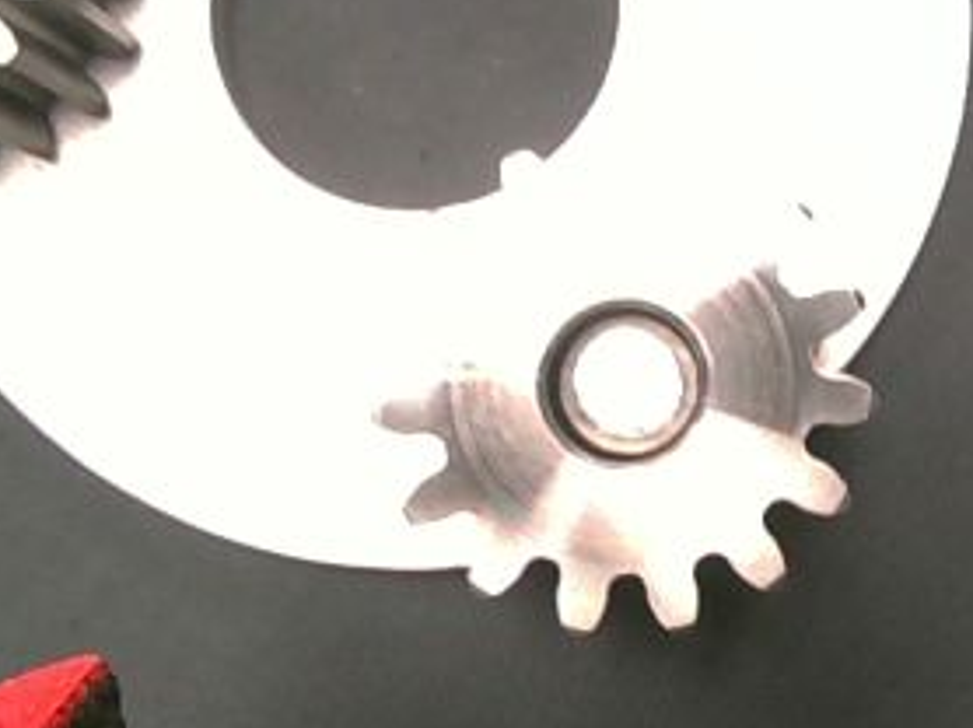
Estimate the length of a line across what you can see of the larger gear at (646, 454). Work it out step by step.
Real size ~ 3.4 cm
Edges: (604, 301), (692, 622)
Apparent size = sqrt((692 - 604)**2 + (622 - 301)**2) = 333 px
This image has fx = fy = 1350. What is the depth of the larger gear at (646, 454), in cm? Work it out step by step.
Depth = focal length * real size / apparent size = 1350 * 3.4 / 333 = 13.8 cm
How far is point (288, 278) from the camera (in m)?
0.168
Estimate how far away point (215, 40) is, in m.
0.170
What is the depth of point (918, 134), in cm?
17.0
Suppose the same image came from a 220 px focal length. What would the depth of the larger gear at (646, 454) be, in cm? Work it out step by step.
Depth = focal length * real size / apparent size = 220 * 3.4 / 333 = 2.2 cm
